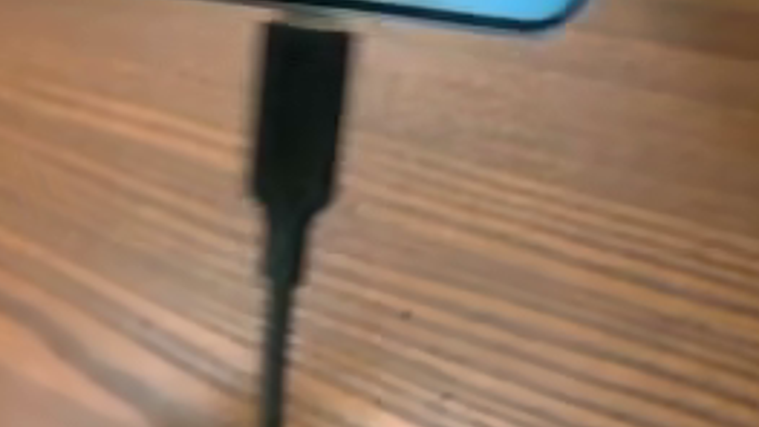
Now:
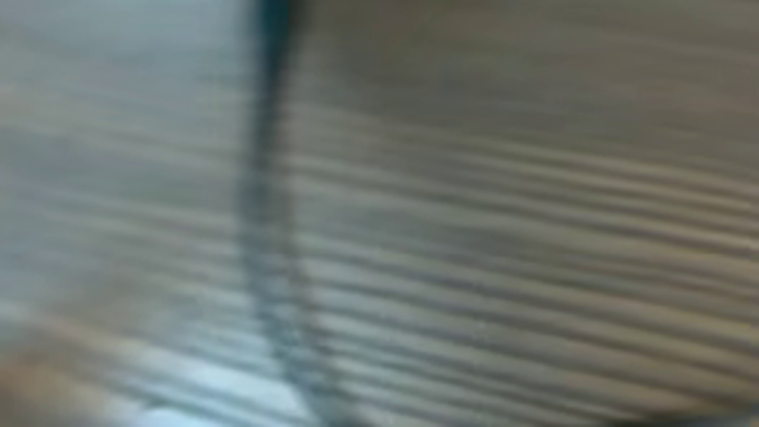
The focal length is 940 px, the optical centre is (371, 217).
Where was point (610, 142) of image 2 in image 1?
out of view
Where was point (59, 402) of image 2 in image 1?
out of view
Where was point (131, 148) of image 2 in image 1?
[410, 222]
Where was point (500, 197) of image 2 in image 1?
out of view
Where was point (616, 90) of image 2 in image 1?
out of view
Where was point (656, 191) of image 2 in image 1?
out of view
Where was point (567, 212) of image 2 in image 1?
out of view
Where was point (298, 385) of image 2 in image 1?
out of view
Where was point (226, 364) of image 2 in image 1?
out of view
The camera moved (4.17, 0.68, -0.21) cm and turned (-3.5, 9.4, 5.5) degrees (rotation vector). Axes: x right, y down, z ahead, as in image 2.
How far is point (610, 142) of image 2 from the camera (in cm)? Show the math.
In image 1: out of view, so can't triangulate
Depth ≈ 26.4 cm
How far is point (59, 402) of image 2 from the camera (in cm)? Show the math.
In image 1: out of view, so can't triangulate
Depth ≈ 35.1 cm
